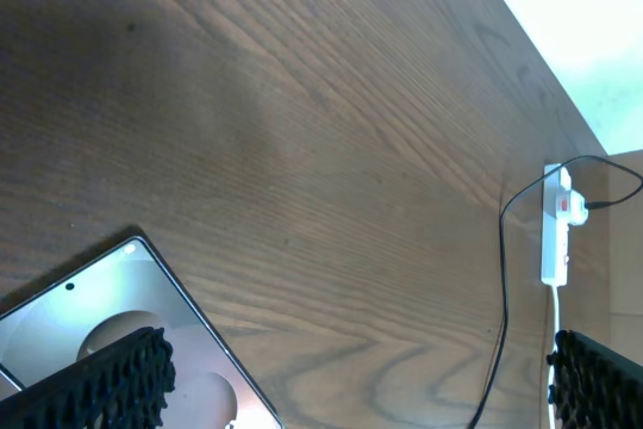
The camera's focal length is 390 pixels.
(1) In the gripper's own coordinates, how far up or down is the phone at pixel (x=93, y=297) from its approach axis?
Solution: down 4.8 cm
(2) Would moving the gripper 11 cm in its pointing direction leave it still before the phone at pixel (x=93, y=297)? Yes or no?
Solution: no
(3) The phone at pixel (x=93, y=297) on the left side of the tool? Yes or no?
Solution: yes
